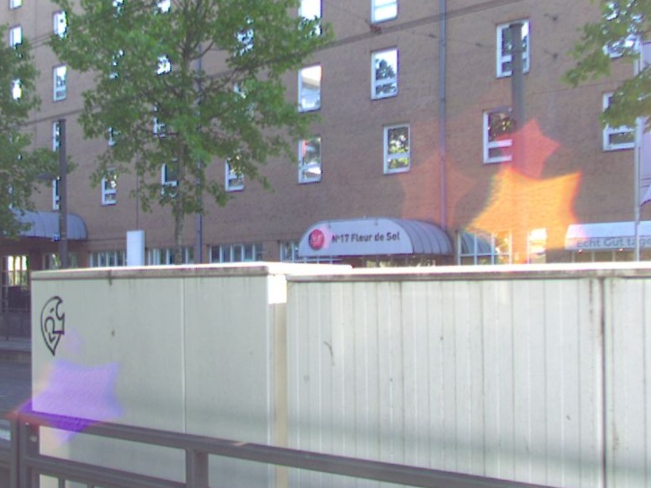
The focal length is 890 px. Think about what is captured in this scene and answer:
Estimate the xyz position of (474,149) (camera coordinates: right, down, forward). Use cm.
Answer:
(487, -310, 3144)

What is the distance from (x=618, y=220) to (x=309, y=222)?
11.4 metres

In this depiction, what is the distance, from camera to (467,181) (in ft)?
104

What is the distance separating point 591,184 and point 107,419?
21.3 m

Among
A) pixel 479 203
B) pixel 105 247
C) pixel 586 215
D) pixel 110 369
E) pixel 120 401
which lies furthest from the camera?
pixel 105 247

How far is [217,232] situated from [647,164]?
1901 cm

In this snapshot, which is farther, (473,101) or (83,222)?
(83,222)

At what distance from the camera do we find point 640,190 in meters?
23.8

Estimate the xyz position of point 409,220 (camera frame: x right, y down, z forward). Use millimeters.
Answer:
(2903, -787, 32744)

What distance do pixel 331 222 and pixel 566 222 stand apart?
28.9ft

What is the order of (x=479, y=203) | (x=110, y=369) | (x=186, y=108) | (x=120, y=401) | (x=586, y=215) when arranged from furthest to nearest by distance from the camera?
1. (x=479, y=203)
2. (x=586, y=215)
3. (x=186, y=108)
4. (x=110, y=369)
5. (x=120, y=401)

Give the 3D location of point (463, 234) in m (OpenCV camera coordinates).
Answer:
(4.59, -0.31, 31.78)

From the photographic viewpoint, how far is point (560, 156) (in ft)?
97.8

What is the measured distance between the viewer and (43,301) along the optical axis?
9.67 ft

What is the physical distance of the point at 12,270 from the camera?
4662 centimetres

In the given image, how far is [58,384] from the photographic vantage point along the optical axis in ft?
53.3

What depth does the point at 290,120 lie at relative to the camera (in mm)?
20315

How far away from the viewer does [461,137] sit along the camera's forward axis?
31760mm

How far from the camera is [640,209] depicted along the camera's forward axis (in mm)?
23824

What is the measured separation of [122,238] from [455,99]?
1749 centimetres

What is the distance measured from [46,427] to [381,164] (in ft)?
79.2

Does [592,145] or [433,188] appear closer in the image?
[592,145]
